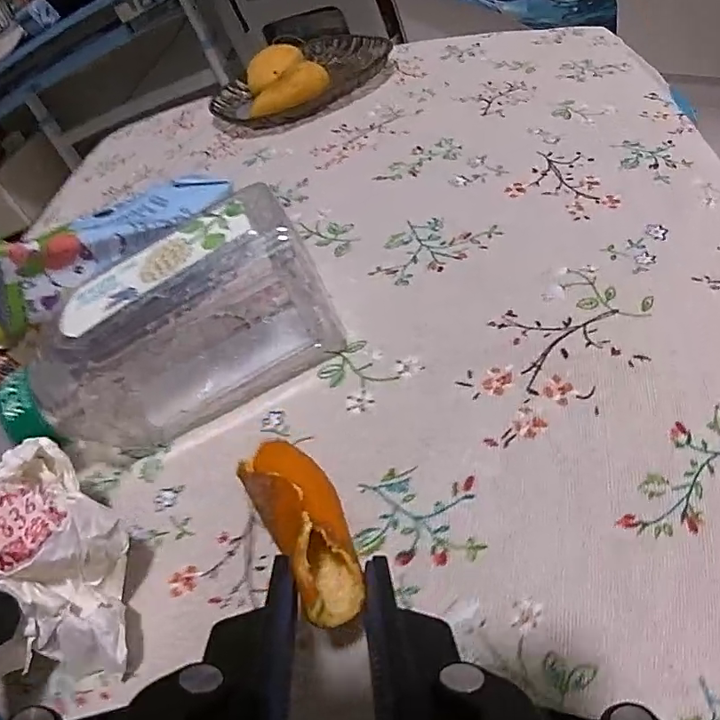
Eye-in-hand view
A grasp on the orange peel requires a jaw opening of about 2 centimetres.
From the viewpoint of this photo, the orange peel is 13 centimetres away.
